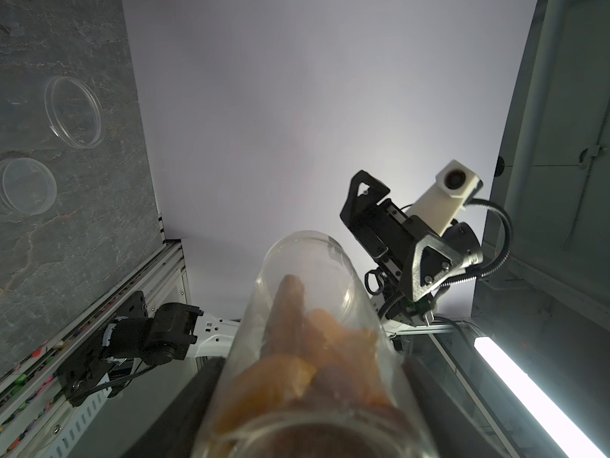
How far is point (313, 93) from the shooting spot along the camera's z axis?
0.620 metres

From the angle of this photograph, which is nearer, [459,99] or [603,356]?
[459,99]

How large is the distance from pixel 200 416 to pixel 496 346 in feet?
2.903

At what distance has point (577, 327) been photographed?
83.95 inches

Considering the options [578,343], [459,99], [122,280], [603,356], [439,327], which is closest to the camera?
[122,280]

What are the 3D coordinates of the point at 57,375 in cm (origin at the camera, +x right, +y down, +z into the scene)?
(-33.6, 18.6, 35.1)

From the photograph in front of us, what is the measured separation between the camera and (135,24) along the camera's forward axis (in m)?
0.535

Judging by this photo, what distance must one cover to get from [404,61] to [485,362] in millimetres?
755

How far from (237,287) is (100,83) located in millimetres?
549

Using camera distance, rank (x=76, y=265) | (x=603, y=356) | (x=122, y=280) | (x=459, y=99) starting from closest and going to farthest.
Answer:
(x=76, y=265), (x=122, y=280), (x=459, y=99), (x=603, y=356)

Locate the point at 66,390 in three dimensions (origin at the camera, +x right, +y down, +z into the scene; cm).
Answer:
(-33.2, 21.0, 36.0)

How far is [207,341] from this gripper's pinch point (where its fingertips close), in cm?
39.3

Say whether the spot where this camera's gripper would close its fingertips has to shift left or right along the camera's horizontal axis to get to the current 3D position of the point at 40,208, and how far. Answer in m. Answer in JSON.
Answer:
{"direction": "left", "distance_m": 0.336}

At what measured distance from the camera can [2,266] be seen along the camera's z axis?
0.285m

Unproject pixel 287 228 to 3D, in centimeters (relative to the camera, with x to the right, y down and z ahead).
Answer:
(-4.8, -0.3, 72.8)

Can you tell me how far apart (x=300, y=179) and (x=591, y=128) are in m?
2.723

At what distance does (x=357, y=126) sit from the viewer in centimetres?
65.1

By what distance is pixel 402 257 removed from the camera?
0.842 ft

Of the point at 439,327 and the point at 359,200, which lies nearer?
the point at 359,200

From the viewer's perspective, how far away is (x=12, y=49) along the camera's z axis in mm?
295

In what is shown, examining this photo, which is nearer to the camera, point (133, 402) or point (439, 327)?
point (133, 402)

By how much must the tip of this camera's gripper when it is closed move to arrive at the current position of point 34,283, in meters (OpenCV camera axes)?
(-0.336, 0.014, 0.225)

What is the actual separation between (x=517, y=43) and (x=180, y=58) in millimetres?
798

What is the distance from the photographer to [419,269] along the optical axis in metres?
0.238

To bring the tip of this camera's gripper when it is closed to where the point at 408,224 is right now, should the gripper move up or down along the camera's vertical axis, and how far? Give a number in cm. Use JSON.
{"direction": "up", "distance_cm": 5.4}

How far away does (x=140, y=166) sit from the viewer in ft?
1.783

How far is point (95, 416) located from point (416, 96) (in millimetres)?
881
